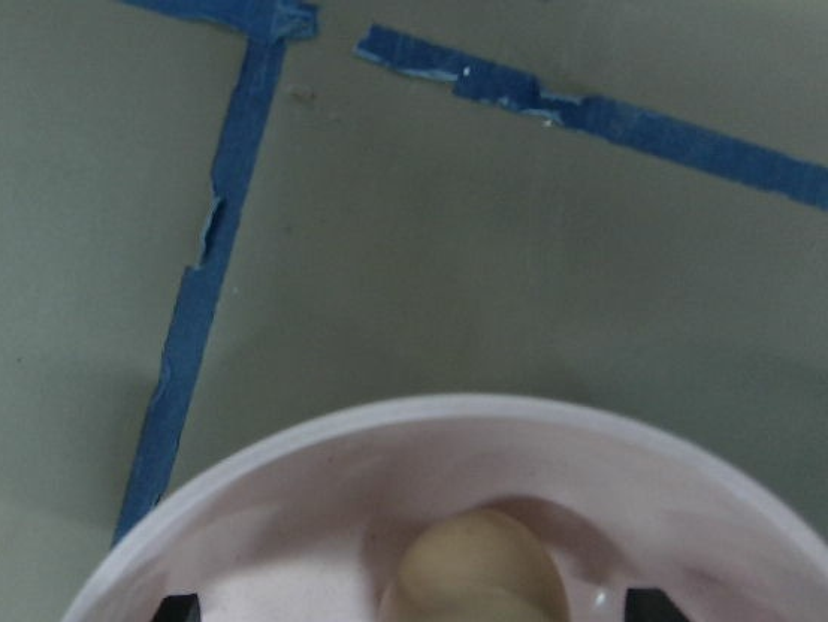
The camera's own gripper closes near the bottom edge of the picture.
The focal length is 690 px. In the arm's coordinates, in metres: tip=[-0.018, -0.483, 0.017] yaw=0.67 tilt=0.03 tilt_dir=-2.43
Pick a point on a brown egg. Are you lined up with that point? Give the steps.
Brown egg: pixel (474, 613)
Where the gripper would land: (407, 609)
Gap right in the picture ≈ 0.014 m
Gap up in the picture ≈ 0.006 m
Picture right, in the arm's axes = (cos(yaw), sin(yaw)) = (cos(0.67), sin(0.67)) = (0.784, 0.621)
Picture up, in the arm's axes = (-sin(yaw), cos(yaw)) = (-0.621, 0.784)
Move = gap right * picture right + gap up * picture up = 0.014 * (0.784, 0.621) + 0.006 * (-0.621, 0.784) = (0.007, 0.013) m
Goal = tip + move = (-0.018, -0.483) + (0.007, 0.013) = (-0.011, -0.470) m
Length of the move = sqrt(0.007^2 + 0.013^2) = 0.015 m
Lined up (within 0.02 m)? 0.015 < 0.02, so yes
